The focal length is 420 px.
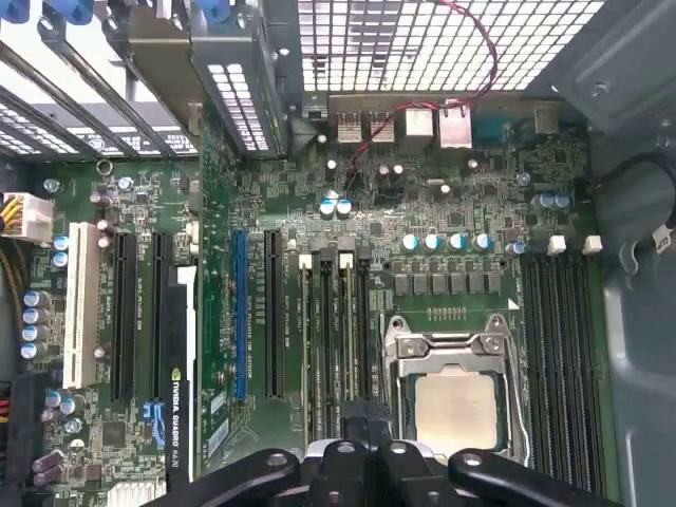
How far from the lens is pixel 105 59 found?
0.144m

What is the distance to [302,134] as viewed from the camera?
0.237 metres

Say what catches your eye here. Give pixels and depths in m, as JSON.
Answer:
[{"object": "CPU socket", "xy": [456, 407], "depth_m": 0.221}]

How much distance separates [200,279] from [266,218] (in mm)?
83

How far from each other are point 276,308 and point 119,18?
147mm

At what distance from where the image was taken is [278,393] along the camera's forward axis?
0.730 ft

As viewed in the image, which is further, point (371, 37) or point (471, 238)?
point (471, 238)

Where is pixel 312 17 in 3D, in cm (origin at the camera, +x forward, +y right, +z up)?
(15.2, -0.9, 8.9)

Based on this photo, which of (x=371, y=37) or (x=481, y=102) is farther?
(x=481, y=102)

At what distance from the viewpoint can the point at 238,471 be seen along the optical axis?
97 millimetres

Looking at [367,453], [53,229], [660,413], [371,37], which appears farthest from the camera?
[53,229]

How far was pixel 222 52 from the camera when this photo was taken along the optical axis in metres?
0.139

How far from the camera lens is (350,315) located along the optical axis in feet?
0.754

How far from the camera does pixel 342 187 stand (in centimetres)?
23.9

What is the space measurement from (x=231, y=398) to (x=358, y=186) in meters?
0.132

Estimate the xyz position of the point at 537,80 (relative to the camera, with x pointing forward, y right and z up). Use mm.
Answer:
(201, 97, 87)

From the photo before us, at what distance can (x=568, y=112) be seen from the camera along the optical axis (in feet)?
0.756

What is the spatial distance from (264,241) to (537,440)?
0.601ft
